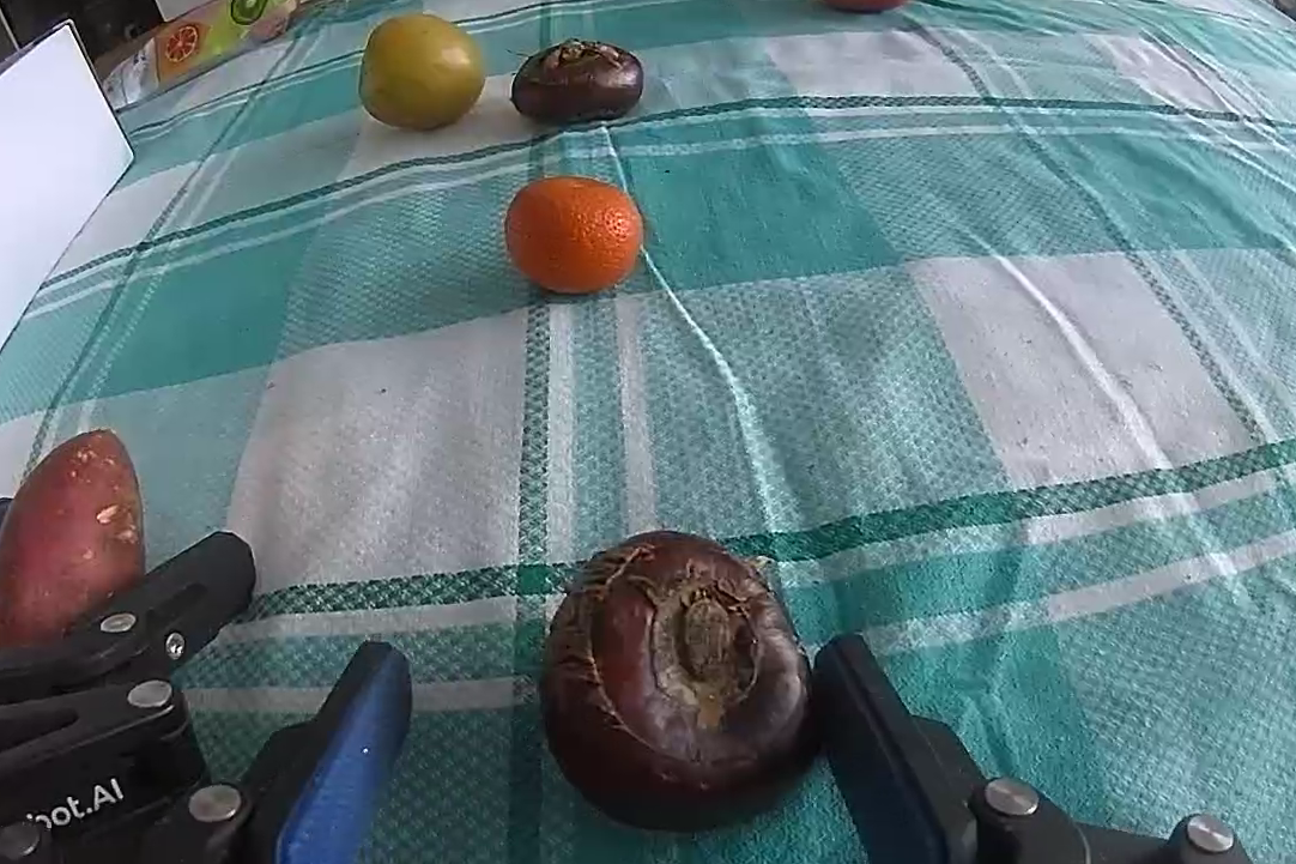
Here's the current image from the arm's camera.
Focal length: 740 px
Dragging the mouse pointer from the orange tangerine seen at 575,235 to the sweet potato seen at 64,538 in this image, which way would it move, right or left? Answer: left
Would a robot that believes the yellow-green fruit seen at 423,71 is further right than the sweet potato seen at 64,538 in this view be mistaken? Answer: no
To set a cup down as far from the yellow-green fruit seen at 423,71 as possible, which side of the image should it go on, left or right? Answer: right
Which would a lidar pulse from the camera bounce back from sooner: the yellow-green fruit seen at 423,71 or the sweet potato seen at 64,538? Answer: the sweet potato
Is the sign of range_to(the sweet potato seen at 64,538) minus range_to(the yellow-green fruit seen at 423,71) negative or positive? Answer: negative
